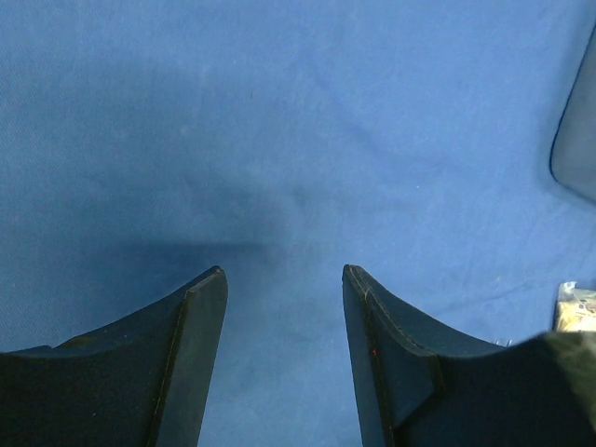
Q: is the point at (168, 271) closer than 0.09 m to the camera
A: nope
Q: Please tell me the depth of the point at (228, 214) as seen from the camera. (Unit: meters) Just the number.
A: 0.157
Q: In terms of distance to the camera, which is greater: the point at (548, 433) or the point at (55, 225)?
A: point at (55, 225)
Q: What's the distance from my viewpoint to the point at (164, 388) in meters? Just the number.
A: 0.079
Q: Find the depth of the point at (245, 371). (Unit: meters) Just the number.
A: 0.179
Q: What's the distance between the point at (245, 371) and the point at (548, 433) in meters? Just the number.
A: 0.162
Q: What depth does the camera see the point at (372, 40) at in meters? Just the number.
A: 0.171
